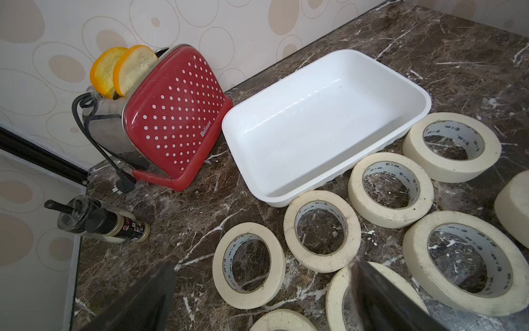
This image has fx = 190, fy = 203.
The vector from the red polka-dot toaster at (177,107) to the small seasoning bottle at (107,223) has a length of 22.8 centimeters.
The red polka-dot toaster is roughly 18.4 centimeters across.
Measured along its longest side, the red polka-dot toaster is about 30.5 centimeters.
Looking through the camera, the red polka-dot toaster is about 36.0 centimeters away.
